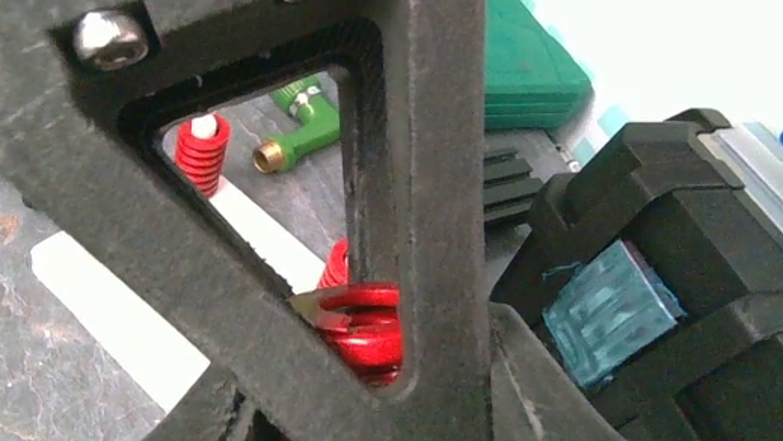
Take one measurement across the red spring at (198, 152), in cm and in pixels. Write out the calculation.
True size ≈ 2.9 cm
Edges: (176, 147), (224, 159)
Size in pixels = √((224 − 176)² + (159 − 147)²) = 49 px
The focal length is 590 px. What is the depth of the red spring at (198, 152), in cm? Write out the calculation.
Distance from the camera = focal length × true size / size in pixels = 590 × 2.9 / 49 = 34.9 cm
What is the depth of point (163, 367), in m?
0.297
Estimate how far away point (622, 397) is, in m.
0.285
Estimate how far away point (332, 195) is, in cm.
42.6
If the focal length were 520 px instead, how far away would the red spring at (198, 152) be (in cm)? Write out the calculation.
Distance from the camera = focal length × true size / size in pixels = 520 × 2.9 / 49 = 30.8 cm
